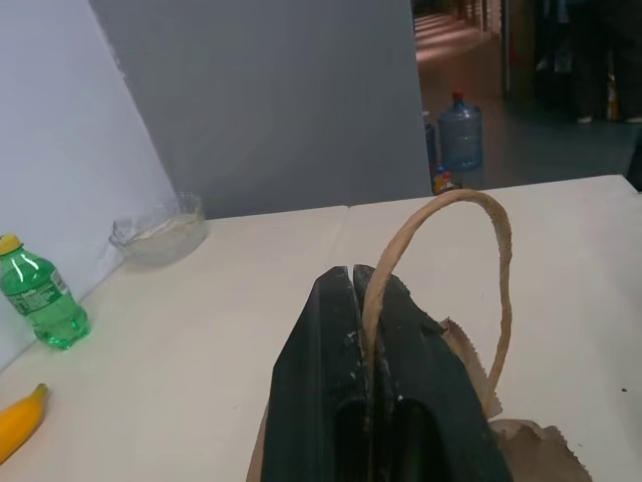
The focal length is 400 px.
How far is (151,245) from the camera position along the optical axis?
2.086 ft

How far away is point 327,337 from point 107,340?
0.542 m

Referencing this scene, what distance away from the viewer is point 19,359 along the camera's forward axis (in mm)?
529

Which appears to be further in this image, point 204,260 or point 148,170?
point 148,170

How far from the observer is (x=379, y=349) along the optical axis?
0.063 meters

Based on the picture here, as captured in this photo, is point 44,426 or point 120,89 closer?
point 44,426

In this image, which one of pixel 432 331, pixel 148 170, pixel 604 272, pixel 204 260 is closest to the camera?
pixel 432 331

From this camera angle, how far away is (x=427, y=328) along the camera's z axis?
0.220ft

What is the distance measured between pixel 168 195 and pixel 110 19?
13.14 inches

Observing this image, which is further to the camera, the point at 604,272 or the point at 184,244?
the point at 184,244

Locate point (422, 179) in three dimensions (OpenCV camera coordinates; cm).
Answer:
(20.3, -13.3, 79.9)

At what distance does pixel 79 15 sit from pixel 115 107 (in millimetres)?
153

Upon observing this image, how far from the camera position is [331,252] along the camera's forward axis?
571 mm

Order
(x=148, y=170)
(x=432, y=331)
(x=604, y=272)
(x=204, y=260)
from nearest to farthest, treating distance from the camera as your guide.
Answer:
(x=432, y=331)
(x=604, y=272)
(x=204, y=260)
(x=148, y=170)

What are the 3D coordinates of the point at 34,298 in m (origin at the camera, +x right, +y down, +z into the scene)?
(-0.349, 0.065, 0.481)

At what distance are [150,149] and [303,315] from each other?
840mm

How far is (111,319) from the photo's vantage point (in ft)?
1.837

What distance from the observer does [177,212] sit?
77.7cm

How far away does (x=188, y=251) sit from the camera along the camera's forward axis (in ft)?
2.227

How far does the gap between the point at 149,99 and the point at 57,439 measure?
1.998ft

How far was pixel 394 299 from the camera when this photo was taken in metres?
0.073

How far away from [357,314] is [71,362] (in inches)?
21.63

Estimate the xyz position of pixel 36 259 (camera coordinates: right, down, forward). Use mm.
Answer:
(-355, 17, 492)
